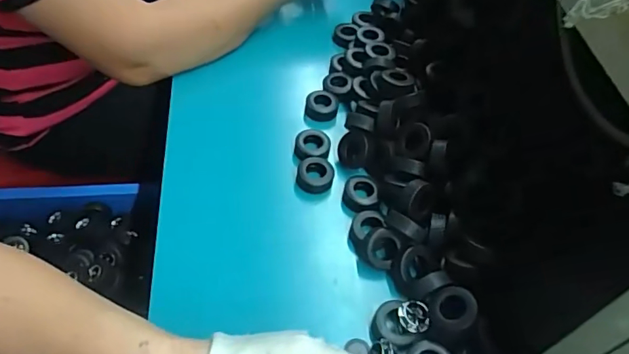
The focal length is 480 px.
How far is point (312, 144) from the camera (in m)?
0.492
